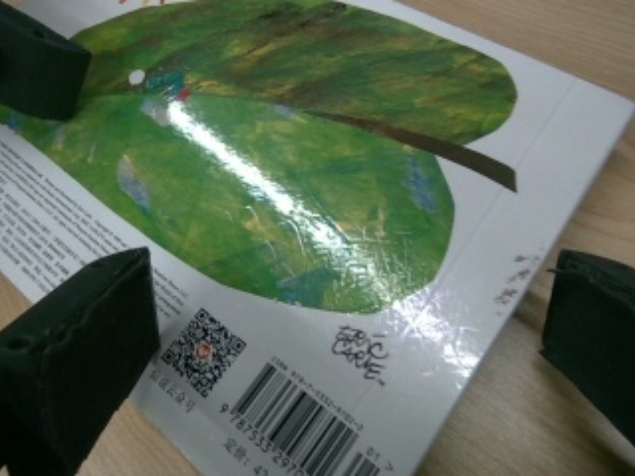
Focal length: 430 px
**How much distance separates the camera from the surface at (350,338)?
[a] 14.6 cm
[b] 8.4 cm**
b

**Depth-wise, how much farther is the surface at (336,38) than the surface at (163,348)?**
2.5 cm

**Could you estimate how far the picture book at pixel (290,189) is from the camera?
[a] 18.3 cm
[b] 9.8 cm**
b

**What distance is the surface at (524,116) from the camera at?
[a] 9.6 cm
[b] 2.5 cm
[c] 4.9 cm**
a

